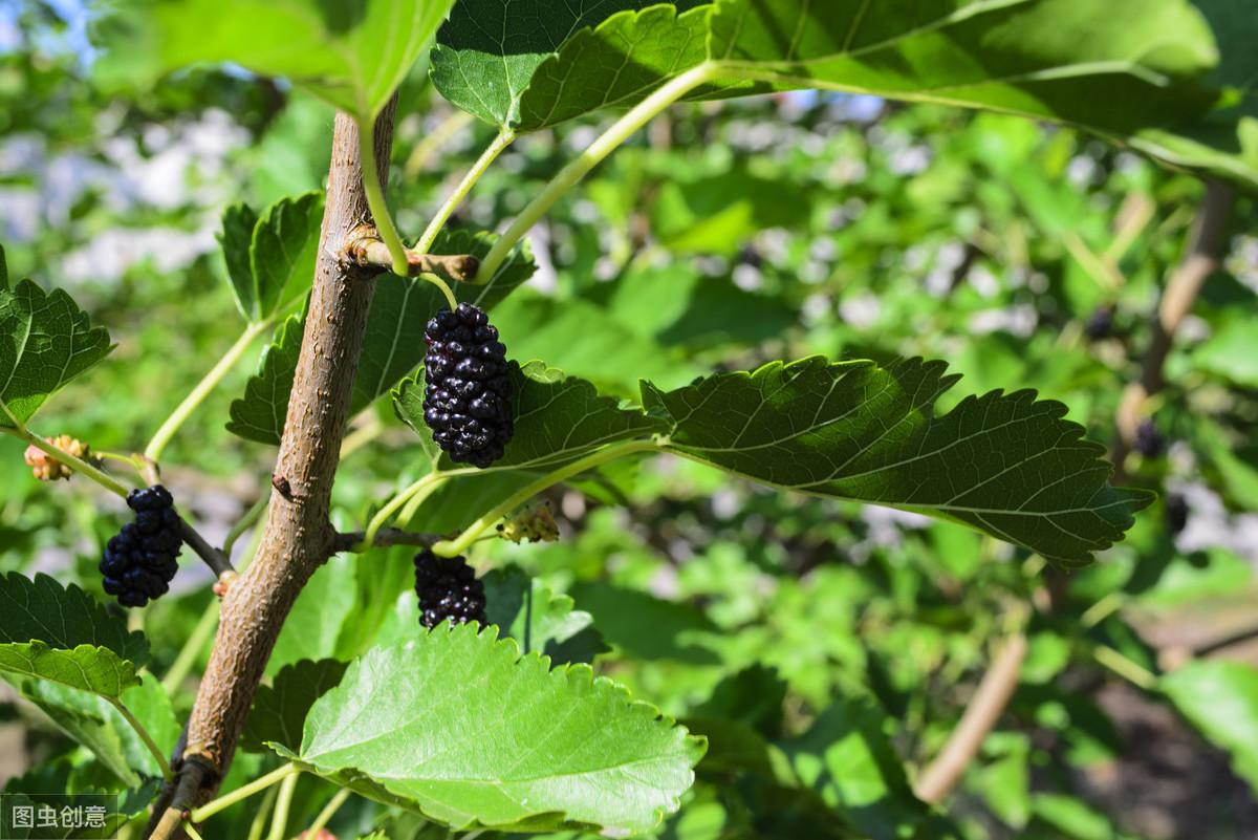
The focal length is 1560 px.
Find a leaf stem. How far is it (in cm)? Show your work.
Position in the image: (595, 157)
Endpoints: (479, 273), (711, 62)
Size in pixels = √((711 - 479)² + (273 - 62)²) = 314 px
Physical size ≈ 4.2 cm
Distance = focal length · physical size / size in pixels = 1560 · 4.2 / 314 = 20.9 cm
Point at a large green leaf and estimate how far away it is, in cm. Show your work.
Position in the image: (907, 448)
Endpoints: (643, 387), (1149, 500)
Size in pixels = √((1149 - 643)² + (500 - 387)²) = 518 px
Physical size ≈ 7.4 cm
Distance = focal length · physical size / size in pixels = 1560 · 7.4 / 518 = 22.3 cm
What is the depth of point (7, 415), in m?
0.240
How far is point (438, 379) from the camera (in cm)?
22.1
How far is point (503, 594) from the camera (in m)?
0.282
